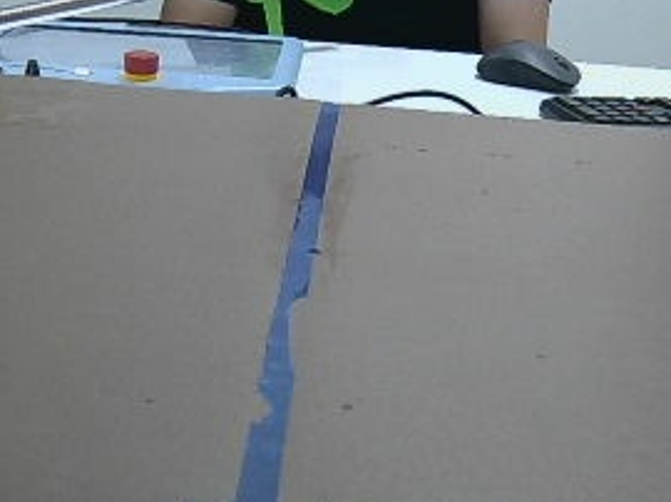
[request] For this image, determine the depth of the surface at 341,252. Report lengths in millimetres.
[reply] 433 millimetres
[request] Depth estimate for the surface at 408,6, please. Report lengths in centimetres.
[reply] 145.3 centimetres
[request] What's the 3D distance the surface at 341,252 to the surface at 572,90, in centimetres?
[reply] 79.7 centimetres
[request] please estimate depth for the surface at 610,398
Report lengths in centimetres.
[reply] 34.0 centimetres
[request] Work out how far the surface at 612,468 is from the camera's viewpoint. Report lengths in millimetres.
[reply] 303 millimetres
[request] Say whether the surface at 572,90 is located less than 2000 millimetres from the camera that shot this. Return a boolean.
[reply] True
